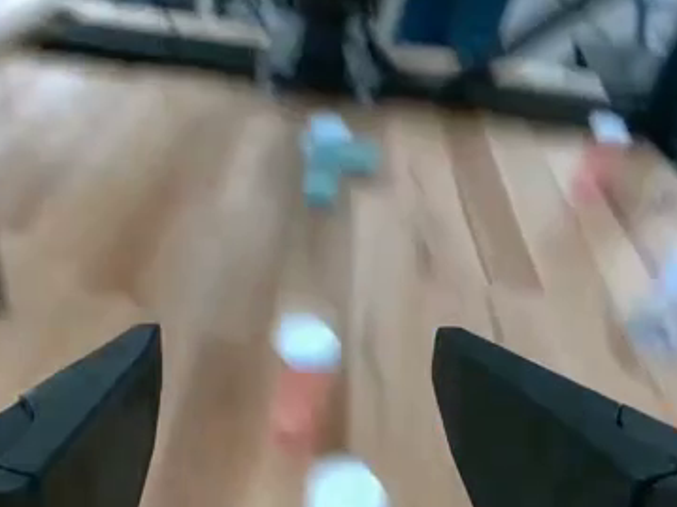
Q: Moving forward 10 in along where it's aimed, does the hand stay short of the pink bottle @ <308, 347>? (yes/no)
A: no
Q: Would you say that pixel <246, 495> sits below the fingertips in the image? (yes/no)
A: yes
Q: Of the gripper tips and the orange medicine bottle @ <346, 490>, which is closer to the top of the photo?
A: the gripper tips
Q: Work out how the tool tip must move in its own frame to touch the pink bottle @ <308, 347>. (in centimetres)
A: 1 cm to the right; 8 cm down; 14 cm forward
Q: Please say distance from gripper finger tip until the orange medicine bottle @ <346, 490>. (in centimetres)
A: 12 cm
